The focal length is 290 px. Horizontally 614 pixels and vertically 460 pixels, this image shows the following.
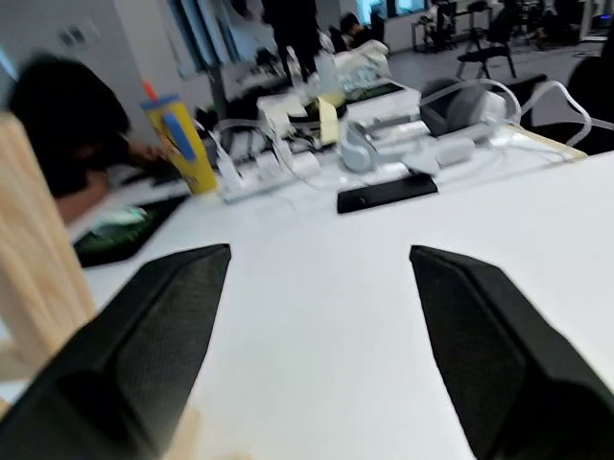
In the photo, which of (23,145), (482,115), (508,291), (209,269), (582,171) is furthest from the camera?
(482,115)

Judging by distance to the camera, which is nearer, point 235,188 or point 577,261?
point 577,261

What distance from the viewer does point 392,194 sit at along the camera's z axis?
0.471m

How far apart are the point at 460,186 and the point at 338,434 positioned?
39.1cm

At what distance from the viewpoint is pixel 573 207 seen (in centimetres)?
34.3

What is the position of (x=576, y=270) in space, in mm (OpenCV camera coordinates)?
(246, 26, 269)

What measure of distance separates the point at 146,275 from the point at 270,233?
1.358 ft

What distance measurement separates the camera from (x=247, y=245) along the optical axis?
464 millimetres

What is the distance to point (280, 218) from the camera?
517mm

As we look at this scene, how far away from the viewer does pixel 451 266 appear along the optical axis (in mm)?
73

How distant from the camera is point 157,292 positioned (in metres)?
0.064

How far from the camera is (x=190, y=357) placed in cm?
7.4

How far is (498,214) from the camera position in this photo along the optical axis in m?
0.370

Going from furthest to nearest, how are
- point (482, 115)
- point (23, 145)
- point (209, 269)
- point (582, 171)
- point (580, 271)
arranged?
point (482, 115) > point (582, 171) > point (580, 271) > point (23, 145) > point (209, 269)

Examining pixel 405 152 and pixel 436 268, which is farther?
pixel 405 152

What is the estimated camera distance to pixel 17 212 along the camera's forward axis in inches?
4.69

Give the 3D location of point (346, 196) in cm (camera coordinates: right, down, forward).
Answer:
(6.1, -8.1, 50.4)

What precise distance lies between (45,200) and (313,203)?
42.3 centimetres

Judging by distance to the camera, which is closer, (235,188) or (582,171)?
(582,171)

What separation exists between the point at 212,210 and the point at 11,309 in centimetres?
51.0

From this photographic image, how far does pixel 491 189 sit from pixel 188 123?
2.036 ft

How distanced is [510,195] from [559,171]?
96mm

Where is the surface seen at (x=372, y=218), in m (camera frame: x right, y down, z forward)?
(0.092, -0.037, 0.435)
